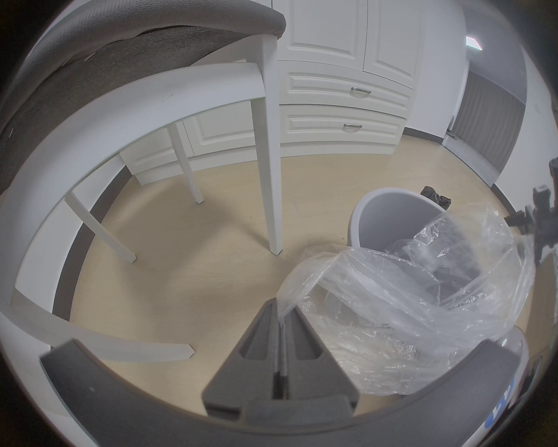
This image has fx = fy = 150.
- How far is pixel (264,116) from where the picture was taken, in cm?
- Roughly 15.1 centimetres
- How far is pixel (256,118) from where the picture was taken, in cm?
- Roughly 15.7 centimetres
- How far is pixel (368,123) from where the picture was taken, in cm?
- Roughly 63.2 centimetres
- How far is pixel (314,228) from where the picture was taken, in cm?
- Roughly 45.3 centimetres
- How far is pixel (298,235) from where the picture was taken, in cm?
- Roughly 44.0 centimetres
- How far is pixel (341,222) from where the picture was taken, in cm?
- Roughly 46.5 centimetres
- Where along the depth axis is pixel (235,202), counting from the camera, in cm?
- Roughly 53.8 centimetres
